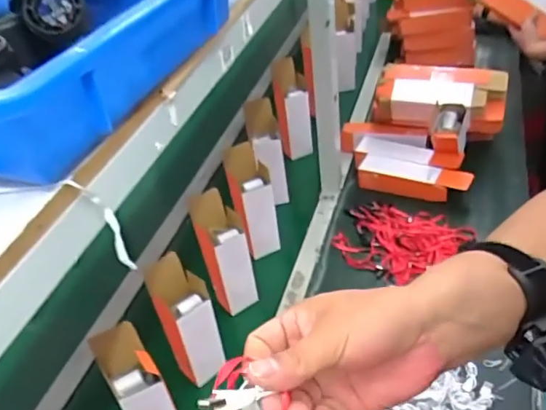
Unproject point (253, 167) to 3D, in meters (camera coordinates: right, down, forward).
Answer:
(-0.037, -0.072, 1.054)

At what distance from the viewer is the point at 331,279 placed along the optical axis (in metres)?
1.105

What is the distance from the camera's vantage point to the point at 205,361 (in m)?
0.837

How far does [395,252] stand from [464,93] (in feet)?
1.264

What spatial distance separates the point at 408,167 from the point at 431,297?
0.866 metres

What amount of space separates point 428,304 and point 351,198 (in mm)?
868

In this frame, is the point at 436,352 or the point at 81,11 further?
the point at 81,11

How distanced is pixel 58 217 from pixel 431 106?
95.4 centimetres

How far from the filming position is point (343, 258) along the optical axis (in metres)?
1.073

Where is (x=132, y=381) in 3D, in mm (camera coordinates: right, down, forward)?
(-190, 242, 698)

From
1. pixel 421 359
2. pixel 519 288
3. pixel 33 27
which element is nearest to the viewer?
pixel 421 359

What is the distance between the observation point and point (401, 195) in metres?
1.188

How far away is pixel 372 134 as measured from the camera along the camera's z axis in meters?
1.263

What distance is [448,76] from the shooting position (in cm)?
116.8

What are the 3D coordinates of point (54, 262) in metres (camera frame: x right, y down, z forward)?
(-0.167, 0.045, 0.397)

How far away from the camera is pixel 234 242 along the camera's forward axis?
2.991 feet

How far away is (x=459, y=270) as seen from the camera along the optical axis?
1.180 feet

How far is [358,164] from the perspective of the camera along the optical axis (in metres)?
1.230

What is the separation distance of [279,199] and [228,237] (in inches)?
14.07

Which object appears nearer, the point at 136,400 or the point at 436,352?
the point at 436,352

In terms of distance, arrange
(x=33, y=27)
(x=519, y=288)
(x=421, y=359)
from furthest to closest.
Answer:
1. (x=33, y=27)
2. (x=519, y=288)
3. (x=421, y=359)

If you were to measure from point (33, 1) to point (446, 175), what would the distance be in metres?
0.867

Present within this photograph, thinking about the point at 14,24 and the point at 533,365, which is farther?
the point at 14,24
